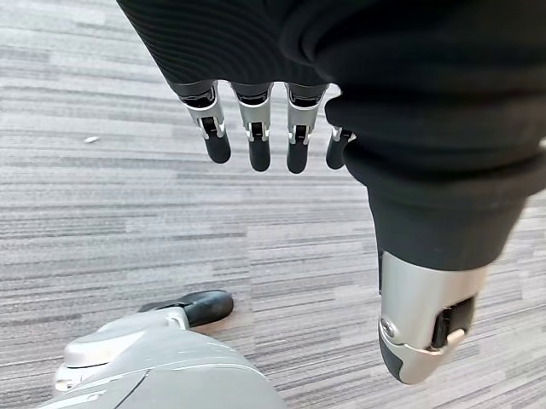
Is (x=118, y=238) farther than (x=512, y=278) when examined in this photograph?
No

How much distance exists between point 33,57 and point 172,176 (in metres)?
0.354

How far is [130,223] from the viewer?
542mm

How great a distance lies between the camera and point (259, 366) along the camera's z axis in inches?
23.08

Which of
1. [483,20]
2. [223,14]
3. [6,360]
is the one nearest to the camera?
[483,20]

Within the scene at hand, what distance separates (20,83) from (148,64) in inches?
9.58

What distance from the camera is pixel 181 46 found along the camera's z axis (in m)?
0.076

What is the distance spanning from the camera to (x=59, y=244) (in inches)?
19.73

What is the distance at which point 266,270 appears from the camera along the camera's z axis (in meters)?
0.620

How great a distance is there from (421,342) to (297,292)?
58.1cm

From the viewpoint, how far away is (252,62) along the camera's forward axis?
0.080 meters

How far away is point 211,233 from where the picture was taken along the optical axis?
590 millimetres

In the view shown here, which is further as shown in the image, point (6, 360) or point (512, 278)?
point (512, 278)

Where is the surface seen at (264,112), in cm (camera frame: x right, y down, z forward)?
(-0.9, -6.5, 16.1)

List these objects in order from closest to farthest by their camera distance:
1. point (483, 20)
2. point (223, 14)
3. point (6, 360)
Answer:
1. point (483, 20)
2. point (223, 14)
3. point (6, 360)

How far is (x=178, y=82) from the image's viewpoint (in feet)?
0.326

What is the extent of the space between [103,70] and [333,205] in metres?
0.602

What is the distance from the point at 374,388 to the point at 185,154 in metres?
0.725

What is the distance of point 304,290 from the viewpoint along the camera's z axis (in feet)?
2.114

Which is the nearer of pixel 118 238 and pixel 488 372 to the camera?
pixel 118 238

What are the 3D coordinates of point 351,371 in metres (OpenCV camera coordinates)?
(0.174, 0.371, 0.653)

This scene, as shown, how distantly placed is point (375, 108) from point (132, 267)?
0.586 meters

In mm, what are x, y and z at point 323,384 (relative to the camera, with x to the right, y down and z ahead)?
(103, 387, 626)
